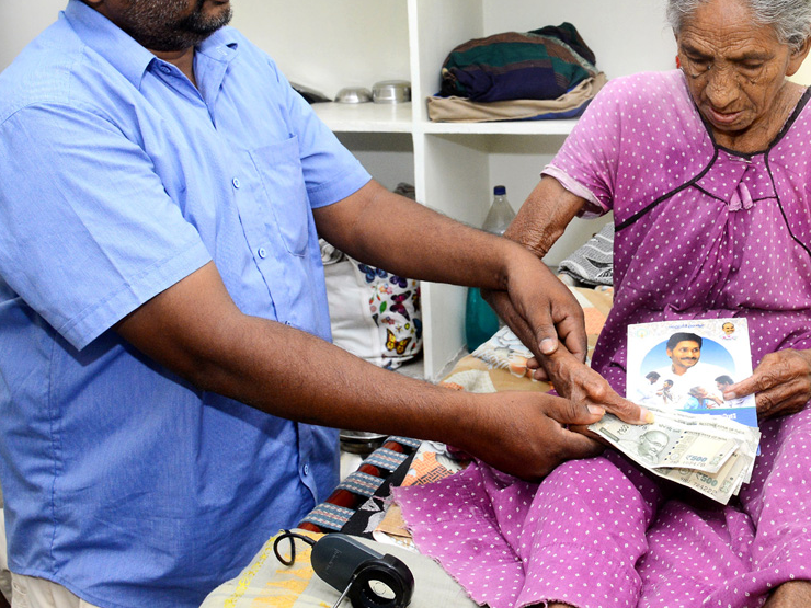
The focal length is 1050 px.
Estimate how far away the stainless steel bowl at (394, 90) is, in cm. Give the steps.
Endpoints: (372, 91), (411, 91)
True size ~ 14.5 cm
Size in the image = 411 - 372 = 39 px
Depth = focal length * true size / size in the image = 1050 * 14.5 / 39 = 390.4 cm
